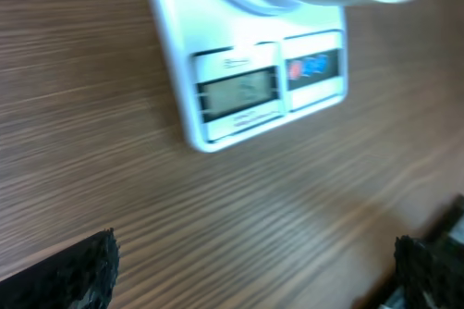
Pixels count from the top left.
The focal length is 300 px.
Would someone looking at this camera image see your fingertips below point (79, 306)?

No.

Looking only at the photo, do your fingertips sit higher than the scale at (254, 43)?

No.

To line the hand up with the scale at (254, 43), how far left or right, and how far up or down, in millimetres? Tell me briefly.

Roughly 6 millimetres to the left and 45 millimetres up.

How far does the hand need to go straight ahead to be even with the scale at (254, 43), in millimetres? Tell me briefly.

Close to 130 millimetres.

